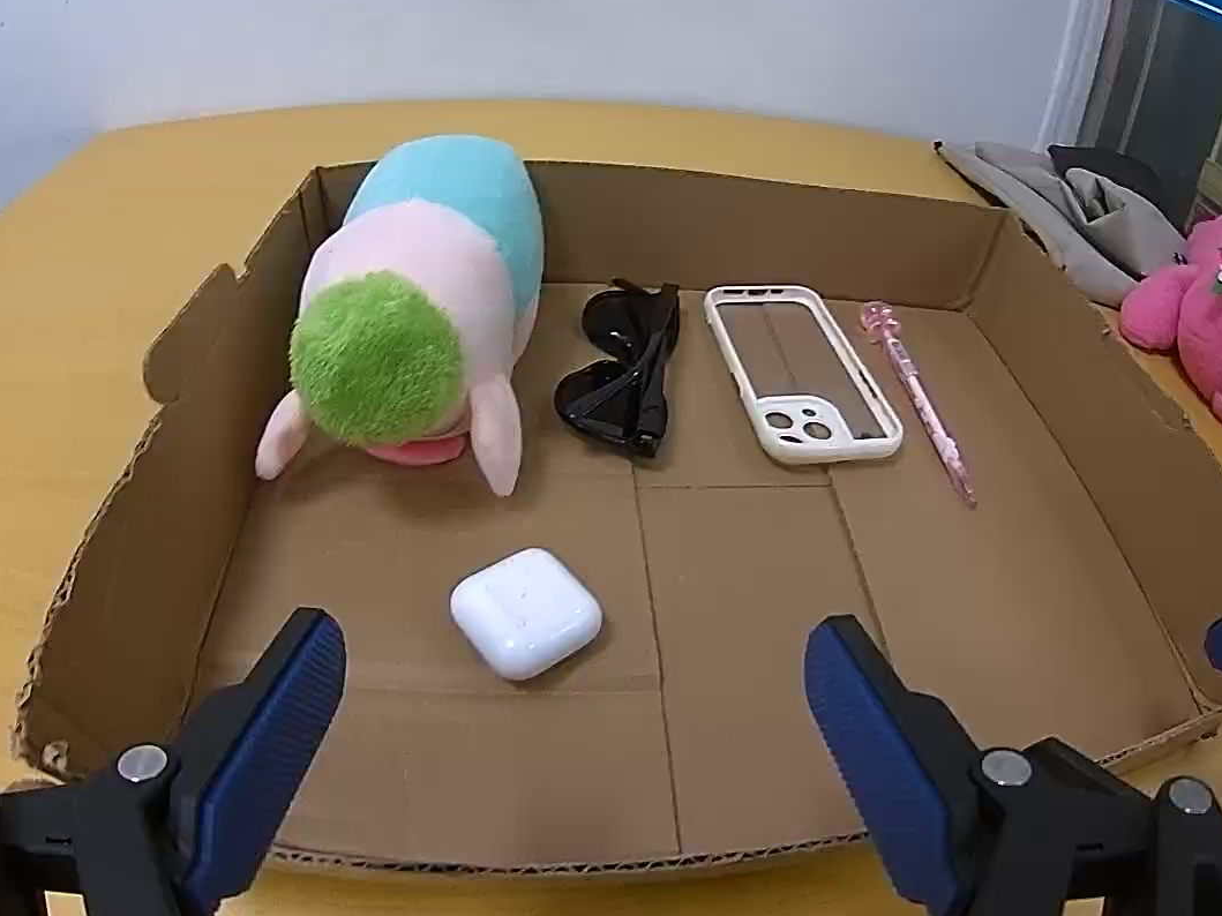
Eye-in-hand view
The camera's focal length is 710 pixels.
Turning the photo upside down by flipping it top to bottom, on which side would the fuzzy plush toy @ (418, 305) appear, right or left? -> left
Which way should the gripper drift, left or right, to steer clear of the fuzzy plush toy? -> right
